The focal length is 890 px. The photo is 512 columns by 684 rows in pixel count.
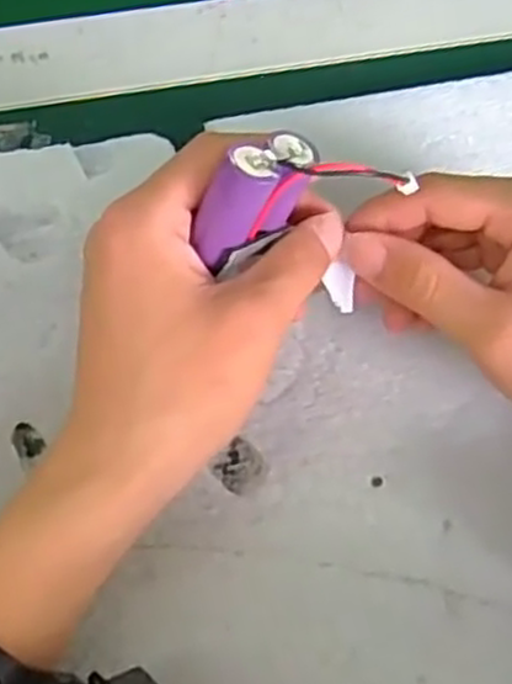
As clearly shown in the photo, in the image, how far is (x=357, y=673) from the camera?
328 mm

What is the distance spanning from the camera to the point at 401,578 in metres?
0.336

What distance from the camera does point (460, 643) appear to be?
333 mm

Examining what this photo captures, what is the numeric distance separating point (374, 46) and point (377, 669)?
25.2cm

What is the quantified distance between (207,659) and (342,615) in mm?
48

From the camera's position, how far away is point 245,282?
27.8 cm

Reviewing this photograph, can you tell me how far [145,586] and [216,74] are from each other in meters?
0.212

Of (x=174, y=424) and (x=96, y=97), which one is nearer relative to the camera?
(x=174, y=424)

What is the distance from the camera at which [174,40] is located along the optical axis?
0.381m

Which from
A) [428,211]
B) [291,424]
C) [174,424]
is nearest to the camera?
[174,424]

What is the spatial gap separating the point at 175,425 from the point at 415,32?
23.1 centimetres

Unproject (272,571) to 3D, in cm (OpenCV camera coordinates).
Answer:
(0.4, 7.7, 33.1)

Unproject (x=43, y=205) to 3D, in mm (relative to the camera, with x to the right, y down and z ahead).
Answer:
(-85, -55, 347)

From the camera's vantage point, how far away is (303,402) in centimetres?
34.5

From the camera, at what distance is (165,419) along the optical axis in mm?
268

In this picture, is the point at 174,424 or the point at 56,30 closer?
the point at 174,424

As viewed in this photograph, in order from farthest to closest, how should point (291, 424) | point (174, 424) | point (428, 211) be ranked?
point (291, 424) > point (428, 211) > point (174, 424)

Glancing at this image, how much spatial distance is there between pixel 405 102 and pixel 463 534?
170 millimetres

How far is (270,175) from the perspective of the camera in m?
0.265

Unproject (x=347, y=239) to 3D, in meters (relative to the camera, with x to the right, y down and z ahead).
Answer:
(0.031, -0.036, 0.309)

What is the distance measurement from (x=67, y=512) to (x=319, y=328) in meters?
0.129

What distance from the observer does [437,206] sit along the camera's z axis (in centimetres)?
30.1

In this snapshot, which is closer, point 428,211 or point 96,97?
point 428,211
